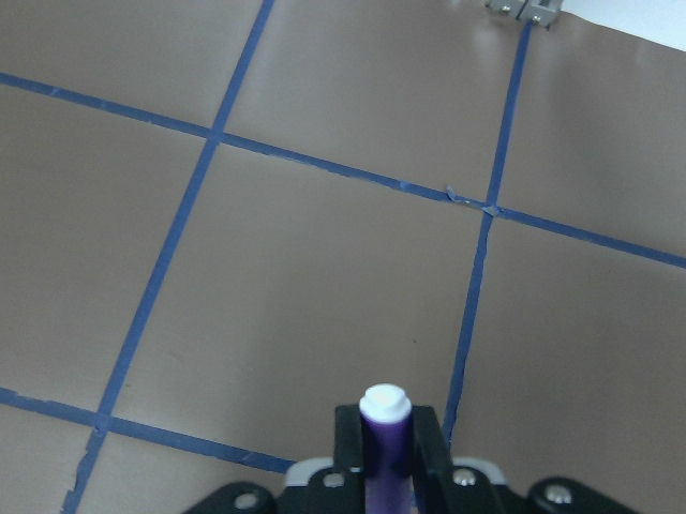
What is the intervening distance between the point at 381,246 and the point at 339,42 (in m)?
0.204

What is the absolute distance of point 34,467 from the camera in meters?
0.335

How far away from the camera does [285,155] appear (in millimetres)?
425

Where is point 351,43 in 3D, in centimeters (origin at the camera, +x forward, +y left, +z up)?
(46.7, -0.5, 20.3)

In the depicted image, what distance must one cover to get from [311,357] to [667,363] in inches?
11.49

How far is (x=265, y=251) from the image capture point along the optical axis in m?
0.398

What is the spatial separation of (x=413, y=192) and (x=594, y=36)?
0.266m

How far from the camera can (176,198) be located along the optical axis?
403 mm

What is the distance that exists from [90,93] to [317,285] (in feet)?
0.839

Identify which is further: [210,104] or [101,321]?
[210,104]

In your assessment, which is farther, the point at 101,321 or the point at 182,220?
the point at 182,220

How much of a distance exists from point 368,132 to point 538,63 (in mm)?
190

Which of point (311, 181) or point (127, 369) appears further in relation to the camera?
point (311, 181)

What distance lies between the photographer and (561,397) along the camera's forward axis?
389 millimetres

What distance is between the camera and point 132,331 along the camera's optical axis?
0.368 meters

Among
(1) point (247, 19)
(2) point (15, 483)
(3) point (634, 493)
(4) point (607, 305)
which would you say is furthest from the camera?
(1) point (247, 19)

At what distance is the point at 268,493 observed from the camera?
10.4 centimetres

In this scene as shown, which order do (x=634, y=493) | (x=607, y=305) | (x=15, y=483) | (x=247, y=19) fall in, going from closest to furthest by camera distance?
(x=15, y=483), (x=634, y=493), (x=607, y=305), (x=247, y=19)

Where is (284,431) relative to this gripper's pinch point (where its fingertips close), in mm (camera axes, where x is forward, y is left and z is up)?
(199, 57, -67)

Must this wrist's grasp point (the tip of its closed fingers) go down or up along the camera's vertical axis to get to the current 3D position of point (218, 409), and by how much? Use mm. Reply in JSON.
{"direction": "down", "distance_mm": 51}

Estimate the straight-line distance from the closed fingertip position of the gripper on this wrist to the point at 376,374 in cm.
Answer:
22.0

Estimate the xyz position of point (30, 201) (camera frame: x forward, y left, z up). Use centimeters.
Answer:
(38.9, 24.8, 4.5)

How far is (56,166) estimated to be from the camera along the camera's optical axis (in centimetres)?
40.1

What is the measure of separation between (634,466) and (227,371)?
1.041ft

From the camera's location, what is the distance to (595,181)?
1.477 feet

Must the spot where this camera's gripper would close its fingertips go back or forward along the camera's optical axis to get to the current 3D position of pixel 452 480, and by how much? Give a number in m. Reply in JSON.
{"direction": "back", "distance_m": 0.049}

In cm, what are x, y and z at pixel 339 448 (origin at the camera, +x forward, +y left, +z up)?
(12.5, 0.2, -4.8)
